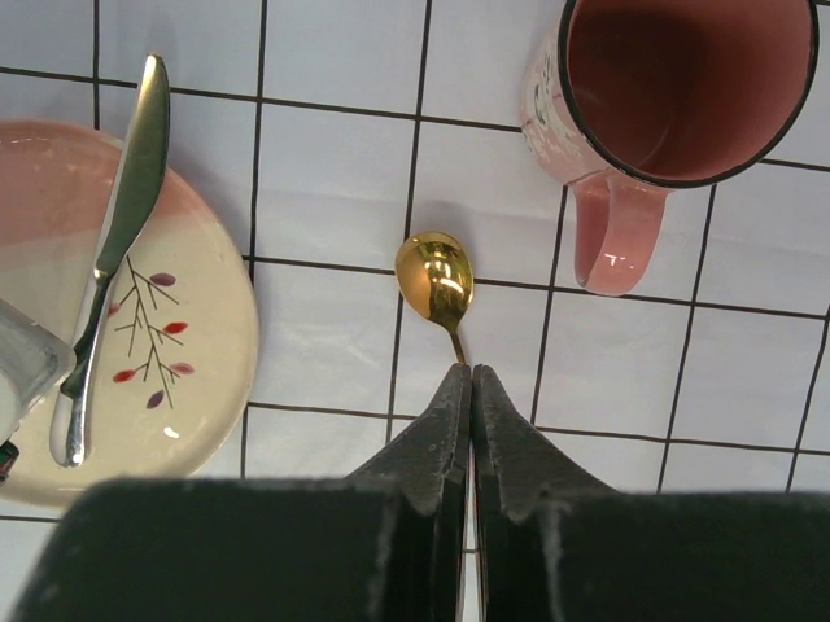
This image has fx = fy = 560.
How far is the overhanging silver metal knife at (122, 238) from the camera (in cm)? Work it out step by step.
True size ≈ 22.1 cm
Endpoints: (64, 465), (166, 72)
Size in the image = √((166 - 64)² + (465 - 72)²) = 406 px
Depth = focal length × true size / size in the image = 560 × 22.1 / 406 = 30.5 cm
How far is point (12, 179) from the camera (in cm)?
28.1
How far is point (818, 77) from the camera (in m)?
0.298
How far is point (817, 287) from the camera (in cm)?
31.9
